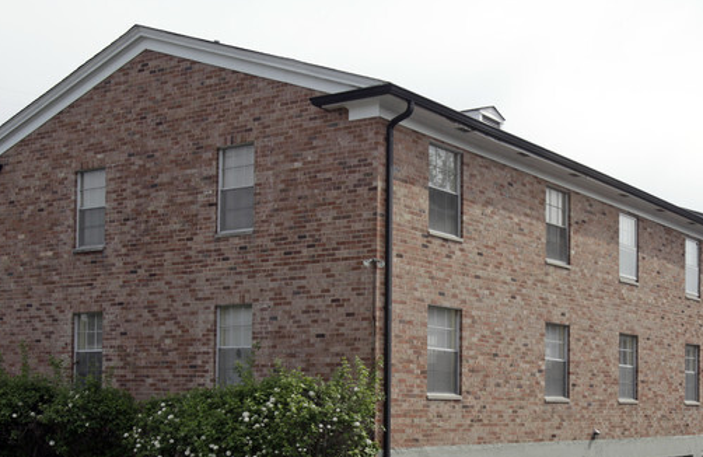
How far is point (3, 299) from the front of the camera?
21863 millimetres

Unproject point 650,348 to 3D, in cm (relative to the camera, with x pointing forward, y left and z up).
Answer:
(2415, -721, -289)

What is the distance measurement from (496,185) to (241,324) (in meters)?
5.38

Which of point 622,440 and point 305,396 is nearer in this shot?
point 305,396

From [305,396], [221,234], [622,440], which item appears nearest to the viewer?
[305,396]

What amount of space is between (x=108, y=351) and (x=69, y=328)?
1.26 m

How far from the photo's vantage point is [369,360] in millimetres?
16042

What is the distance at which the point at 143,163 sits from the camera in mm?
19781

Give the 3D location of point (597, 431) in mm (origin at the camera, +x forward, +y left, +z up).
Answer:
(21701, -5314, -4384)

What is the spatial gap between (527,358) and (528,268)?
1754 millimetres

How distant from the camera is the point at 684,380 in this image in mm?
25744

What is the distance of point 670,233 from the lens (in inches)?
1014

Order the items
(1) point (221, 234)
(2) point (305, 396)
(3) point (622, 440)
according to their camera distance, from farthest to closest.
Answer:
(3) point (622, 440) → (1) point (221, 234) → (2) point (305, 396)

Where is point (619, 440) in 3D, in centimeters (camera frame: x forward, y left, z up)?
(2255, -604, -479)

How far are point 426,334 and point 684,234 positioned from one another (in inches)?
476

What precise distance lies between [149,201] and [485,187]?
625 cm

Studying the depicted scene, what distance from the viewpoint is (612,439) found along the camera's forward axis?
22.3m

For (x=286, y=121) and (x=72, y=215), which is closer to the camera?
(x=286, y=121)

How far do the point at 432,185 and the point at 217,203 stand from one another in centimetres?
382

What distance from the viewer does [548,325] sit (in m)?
20.6

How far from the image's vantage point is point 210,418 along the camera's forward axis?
15533 millimetres

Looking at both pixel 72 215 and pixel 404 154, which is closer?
pixel 404 154

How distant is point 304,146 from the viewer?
17.4 metres
